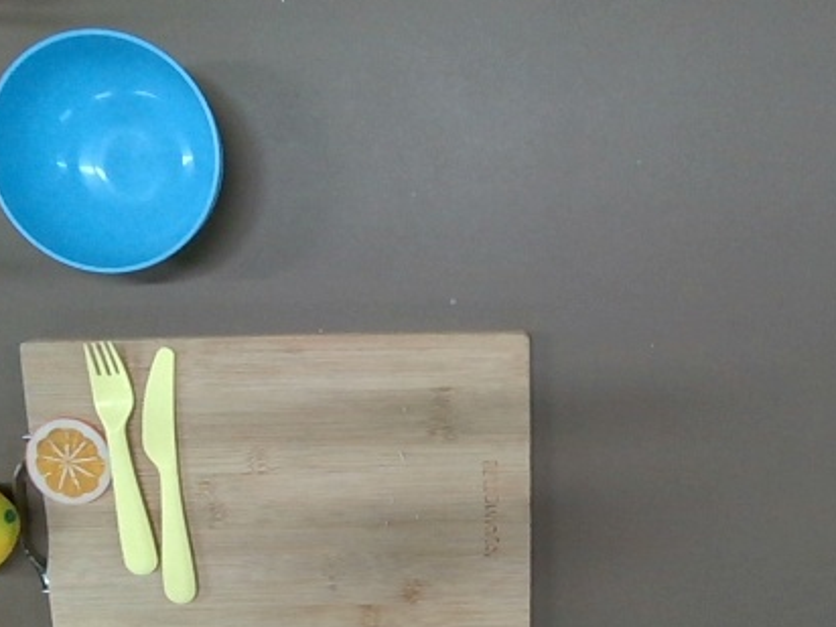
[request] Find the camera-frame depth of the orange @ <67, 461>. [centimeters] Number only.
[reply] 51.4
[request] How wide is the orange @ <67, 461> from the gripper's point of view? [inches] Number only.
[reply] 2.2
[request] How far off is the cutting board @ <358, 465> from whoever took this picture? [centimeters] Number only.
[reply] 52.0
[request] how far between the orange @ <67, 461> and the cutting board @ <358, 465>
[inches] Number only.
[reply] 7.5
